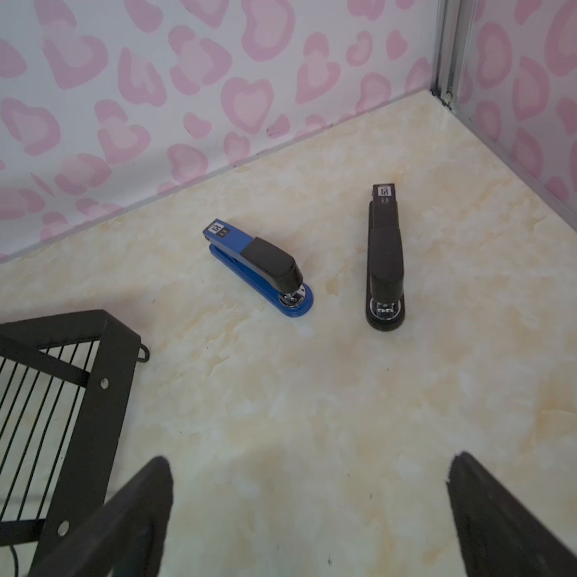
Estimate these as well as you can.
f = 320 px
If I'm looking into the lens and want the blue stapler @ (263, 269) moved next to the black stapler @ (384, 260), do I move it to my left or right?
Left
If the image were rotated 180 degrees in its own plane, which side of the blue stapler @ (263, 269) would the black stapler @ (384, 260) be on, right or left?
Left
